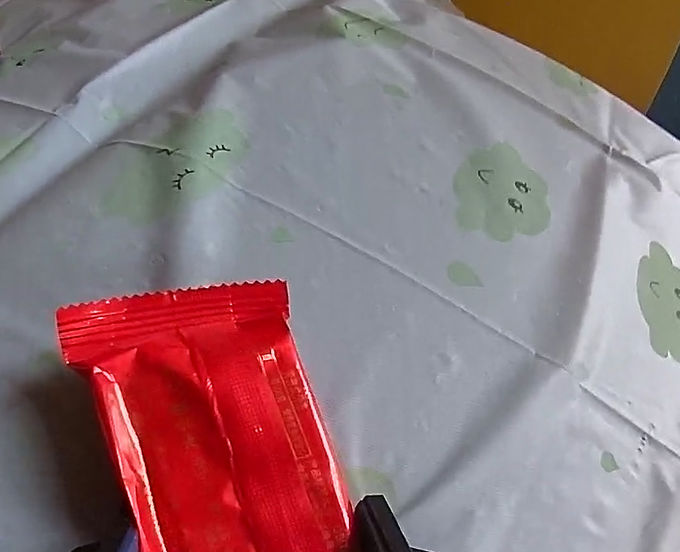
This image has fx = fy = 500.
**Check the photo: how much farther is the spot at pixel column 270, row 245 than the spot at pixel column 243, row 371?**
From the camera, the spot at pixel column 270, row 245 is more distant than the spot at pixel column 243, row 371 by 4.9cm.

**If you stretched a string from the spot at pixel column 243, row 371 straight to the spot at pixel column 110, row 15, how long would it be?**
distance from the spot at pixel column 243, row 371 to the spot at pixel column 110, row 15 is roughly 28.3cm

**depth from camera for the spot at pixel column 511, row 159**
Judging by eye, the spot at pixel column 511, row 159 is 22.2cm from the camera.

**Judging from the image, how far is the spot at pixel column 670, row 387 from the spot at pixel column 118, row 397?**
From the spot at pixel column 670, row 387 to the spot at pixel column 118, row 397 it is 19.3cm.

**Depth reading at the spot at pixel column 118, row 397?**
The spot at pixel column 118, row 397 has a depth from the camera of 10.3cm.

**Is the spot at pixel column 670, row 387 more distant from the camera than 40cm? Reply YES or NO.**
NO.

